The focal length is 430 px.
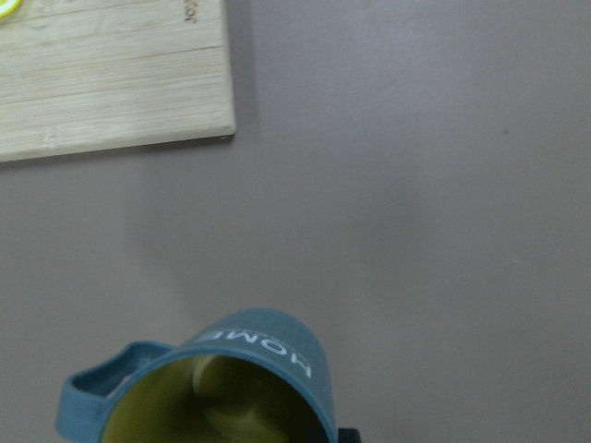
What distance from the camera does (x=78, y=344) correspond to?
13.05 inches

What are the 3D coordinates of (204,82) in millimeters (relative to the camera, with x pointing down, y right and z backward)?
(-103, -69, -319)

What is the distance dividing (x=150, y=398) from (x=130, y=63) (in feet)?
0.85

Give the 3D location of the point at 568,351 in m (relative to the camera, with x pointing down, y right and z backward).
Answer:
(0.091, 0.188, -0.294)

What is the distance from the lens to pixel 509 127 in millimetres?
310

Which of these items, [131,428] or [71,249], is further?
[71,249]

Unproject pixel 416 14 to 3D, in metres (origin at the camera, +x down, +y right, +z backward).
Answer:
(-0.157, 0.091, -0.325)

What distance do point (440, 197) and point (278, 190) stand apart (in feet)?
0.39

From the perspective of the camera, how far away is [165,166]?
33.6 cm

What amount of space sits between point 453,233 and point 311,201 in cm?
10.6

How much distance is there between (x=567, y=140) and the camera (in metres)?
0.30

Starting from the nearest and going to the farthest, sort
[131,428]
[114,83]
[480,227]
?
[131,428] → [480,227] → [114,83]

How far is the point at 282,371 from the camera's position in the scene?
15.3 centimetres

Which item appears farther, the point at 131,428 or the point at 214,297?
the point at 214,297

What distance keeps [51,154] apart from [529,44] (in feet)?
1.23

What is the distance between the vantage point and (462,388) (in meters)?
0.30

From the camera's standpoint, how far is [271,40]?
1.094ft

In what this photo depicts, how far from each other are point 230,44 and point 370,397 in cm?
28.7

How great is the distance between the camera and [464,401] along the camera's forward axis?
0.30m

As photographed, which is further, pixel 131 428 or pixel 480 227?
pixel 480 227

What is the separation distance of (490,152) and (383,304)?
135mm

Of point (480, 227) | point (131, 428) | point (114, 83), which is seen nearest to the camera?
point (131, 428)

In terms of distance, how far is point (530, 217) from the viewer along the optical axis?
0.997ft
